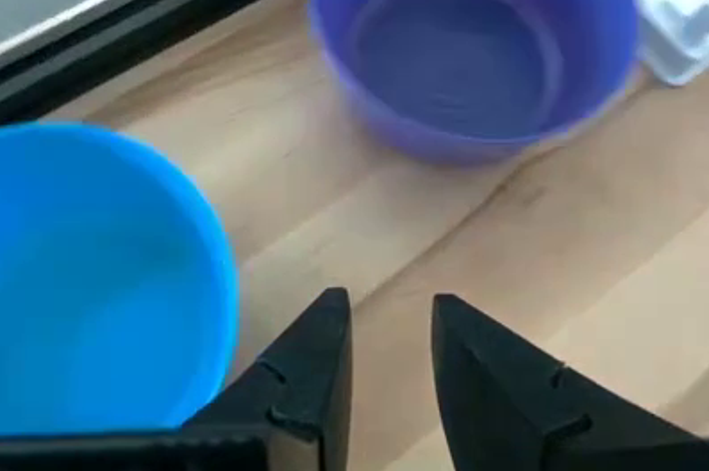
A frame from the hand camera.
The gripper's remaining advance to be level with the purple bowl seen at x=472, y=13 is 173 mm.
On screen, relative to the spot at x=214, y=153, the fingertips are lower.
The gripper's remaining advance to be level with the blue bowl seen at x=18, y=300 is 83 mm.
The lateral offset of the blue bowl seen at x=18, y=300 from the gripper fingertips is 125 mm to the left.
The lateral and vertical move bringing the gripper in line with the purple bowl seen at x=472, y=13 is 45 mm to the right and 53 mm up.
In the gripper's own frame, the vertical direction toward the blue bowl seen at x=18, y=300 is down.
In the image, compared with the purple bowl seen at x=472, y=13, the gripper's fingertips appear lower.
